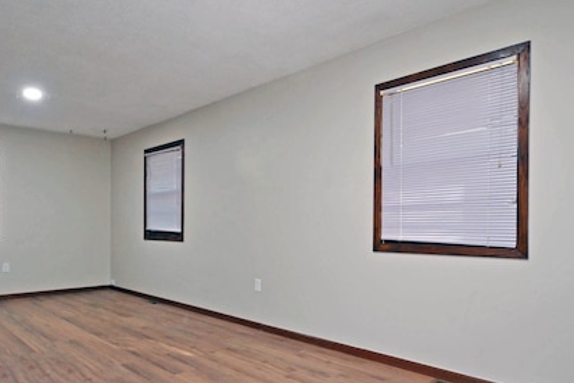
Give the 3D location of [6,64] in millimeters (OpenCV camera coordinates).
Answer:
(-2510, -1120, 3870)

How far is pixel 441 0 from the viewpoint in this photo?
2.93 metres

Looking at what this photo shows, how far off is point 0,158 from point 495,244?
643 cm

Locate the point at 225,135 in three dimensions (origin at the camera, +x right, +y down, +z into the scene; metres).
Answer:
(-0.72, -0.63, 5.02)

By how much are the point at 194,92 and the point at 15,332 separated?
3.10 metres

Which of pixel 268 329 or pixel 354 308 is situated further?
pixel 268 329

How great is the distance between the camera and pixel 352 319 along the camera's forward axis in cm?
353

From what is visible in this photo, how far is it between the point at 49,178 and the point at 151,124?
1906 millimetres

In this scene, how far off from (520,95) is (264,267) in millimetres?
2709

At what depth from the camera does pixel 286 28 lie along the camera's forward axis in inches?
130

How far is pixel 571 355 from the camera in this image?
2.43m

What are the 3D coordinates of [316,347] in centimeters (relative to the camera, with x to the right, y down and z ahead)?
(26, 140, 372)

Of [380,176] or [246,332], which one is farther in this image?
[246,332]

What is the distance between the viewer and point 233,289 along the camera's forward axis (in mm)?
4716

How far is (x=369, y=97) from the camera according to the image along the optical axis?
358 centimetres

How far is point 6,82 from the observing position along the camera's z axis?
4.33m

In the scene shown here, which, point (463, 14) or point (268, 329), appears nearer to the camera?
point (463, 14)

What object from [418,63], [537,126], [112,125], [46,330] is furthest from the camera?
[112,125]

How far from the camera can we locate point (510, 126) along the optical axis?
280 centimetres

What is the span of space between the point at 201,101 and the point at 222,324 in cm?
260

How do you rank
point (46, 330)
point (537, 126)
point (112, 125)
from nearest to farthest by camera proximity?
point (537, 126), point (46, 330), point (112, 125)

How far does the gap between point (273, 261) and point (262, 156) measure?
43.5 inches

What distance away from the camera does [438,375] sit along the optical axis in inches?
115
